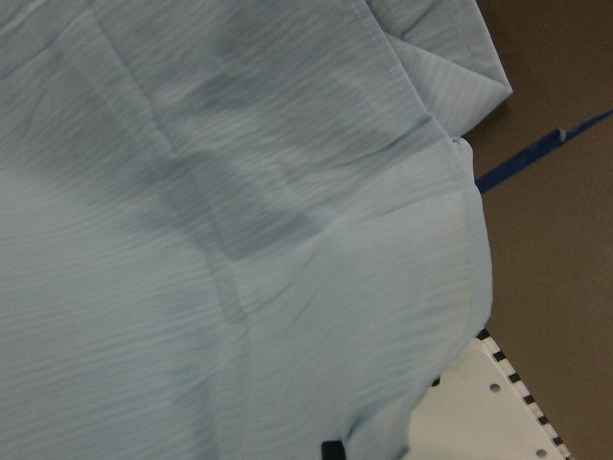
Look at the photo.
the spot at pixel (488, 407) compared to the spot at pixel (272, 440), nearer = The spot at pixel (272, 440)
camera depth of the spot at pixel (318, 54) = 0.271 metres
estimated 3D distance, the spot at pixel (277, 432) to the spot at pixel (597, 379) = 0.213 metres
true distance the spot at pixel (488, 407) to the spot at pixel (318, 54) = 0.262 metres
